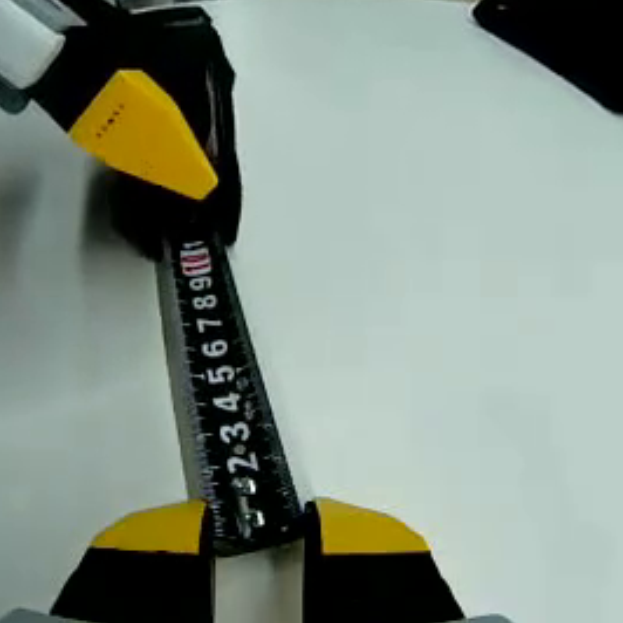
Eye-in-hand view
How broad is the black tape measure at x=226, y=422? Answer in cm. 2.4 centimeters
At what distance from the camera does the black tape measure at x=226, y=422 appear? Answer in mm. 127 millimeters
